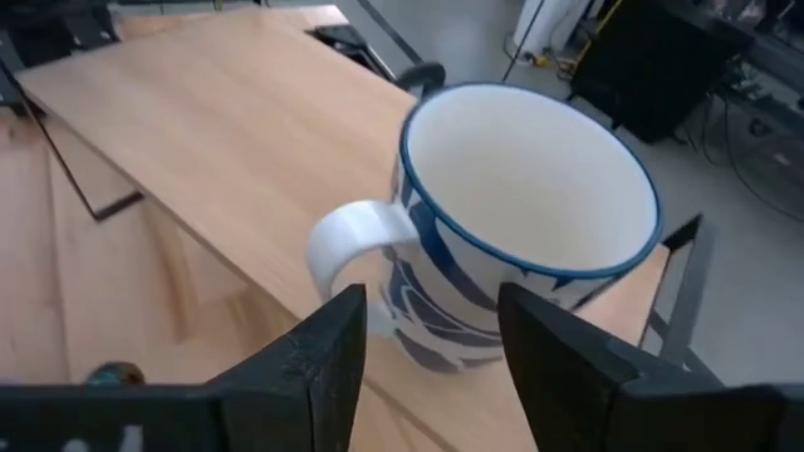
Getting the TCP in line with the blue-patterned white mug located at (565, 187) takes 46 millimeters to the right and 20 millimeters up.
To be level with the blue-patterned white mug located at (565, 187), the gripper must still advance 37 millimeters.
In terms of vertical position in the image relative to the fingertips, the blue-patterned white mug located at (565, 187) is further up.
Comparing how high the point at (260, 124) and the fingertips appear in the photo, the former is higher.
